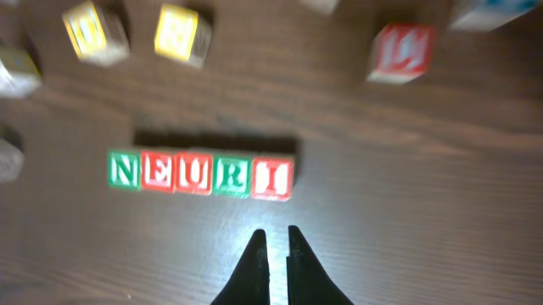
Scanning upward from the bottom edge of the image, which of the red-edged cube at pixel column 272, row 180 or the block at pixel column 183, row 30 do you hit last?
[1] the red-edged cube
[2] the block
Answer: 2
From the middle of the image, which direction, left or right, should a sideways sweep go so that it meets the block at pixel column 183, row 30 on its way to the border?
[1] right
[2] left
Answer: 2
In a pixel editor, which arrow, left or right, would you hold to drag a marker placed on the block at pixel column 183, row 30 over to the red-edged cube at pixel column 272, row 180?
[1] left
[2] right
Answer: 2
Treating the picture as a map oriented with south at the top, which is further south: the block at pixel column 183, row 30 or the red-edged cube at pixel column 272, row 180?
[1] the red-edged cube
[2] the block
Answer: 2
